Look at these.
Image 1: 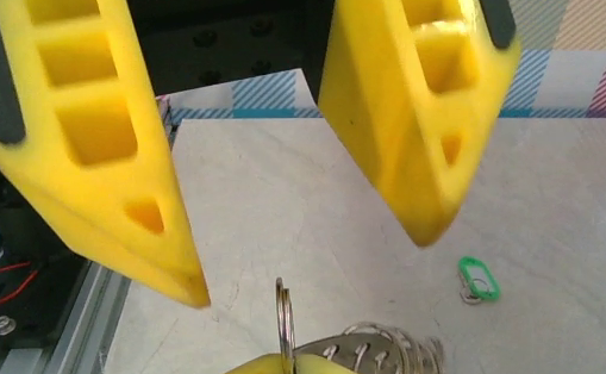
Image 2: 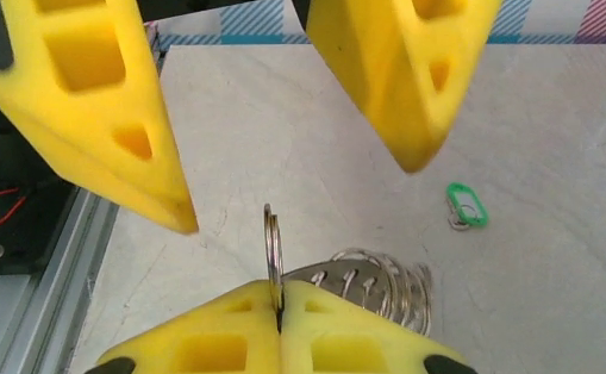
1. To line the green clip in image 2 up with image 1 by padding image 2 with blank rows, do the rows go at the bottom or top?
top
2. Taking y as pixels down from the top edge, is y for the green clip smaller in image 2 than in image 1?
yes
